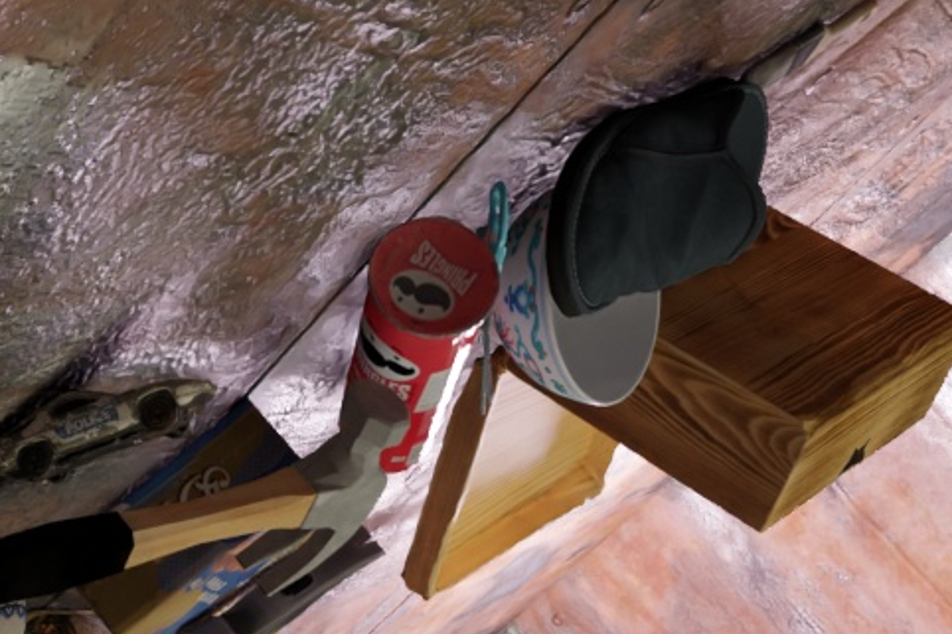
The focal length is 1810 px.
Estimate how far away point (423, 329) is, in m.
1.06
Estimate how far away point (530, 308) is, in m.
1.11
